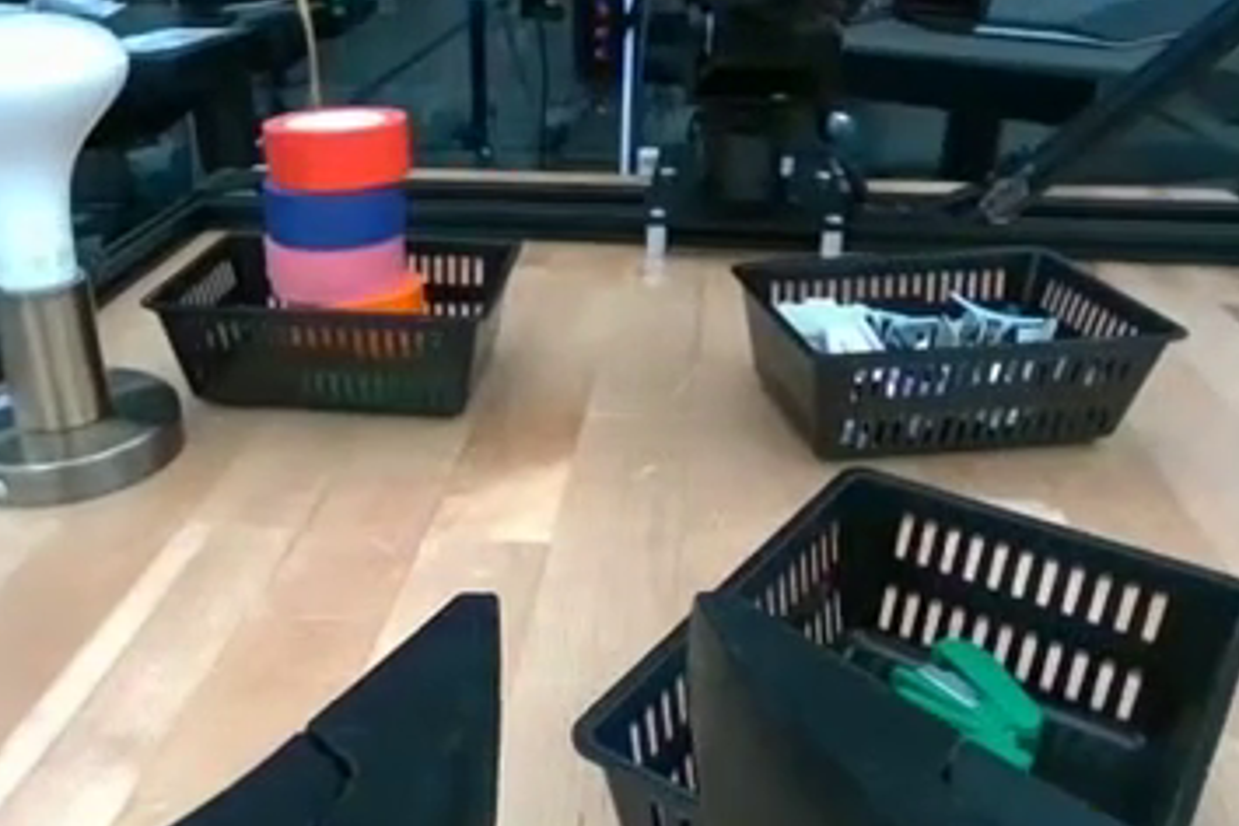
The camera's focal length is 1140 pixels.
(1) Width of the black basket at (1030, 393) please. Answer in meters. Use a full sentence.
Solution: Side to side, the width of the black basket at (1030, 393) is about 0.159 m.
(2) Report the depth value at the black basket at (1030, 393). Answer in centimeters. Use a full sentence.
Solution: Along the camera's viewing axis, the black basket at (1030, 393) is 45.4 cm out.
